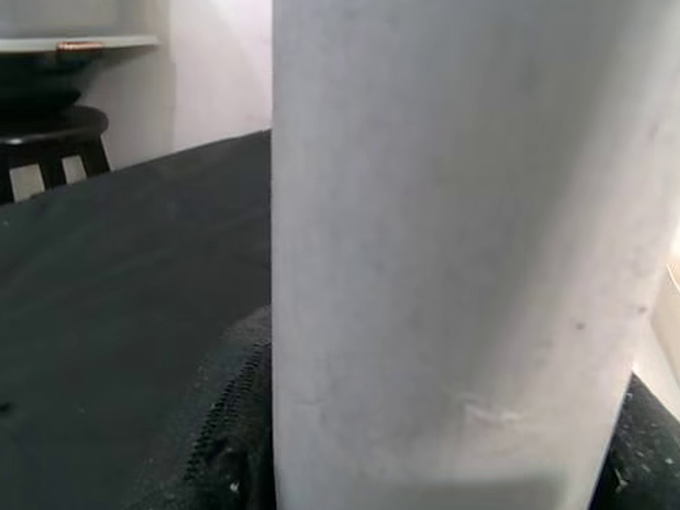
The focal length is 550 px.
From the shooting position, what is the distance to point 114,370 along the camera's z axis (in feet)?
1.002

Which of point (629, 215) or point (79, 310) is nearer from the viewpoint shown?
point (629, 215)

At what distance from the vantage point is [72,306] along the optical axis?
354 mm

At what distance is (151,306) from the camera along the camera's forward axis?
36.3 cm

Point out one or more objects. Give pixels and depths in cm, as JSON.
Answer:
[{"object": "leg", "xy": [459, 237], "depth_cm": 5.0}]

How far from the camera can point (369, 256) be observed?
0.051m

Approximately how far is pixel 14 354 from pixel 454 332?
1.067 feet

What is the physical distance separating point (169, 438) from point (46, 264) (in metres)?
0.380

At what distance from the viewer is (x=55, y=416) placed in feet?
0.892

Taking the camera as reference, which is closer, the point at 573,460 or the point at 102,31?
the point at 573,460

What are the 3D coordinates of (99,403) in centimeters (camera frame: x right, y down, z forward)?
(-12.3, 7.6, 28.3)

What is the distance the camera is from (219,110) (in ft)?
2.707

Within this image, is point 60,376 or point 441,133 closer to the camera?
point 441,133

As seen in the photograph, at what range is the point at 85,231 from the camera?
1.456 ft

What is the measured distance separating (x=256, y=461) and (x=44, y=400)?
26.6 cm

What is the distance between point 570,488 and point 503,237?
0.095 ft

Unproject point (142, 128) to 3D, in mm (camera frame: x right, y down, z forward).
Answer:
(-315, -203, 882)

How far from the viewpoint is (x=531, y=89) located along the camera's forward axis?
4.5 centimetres
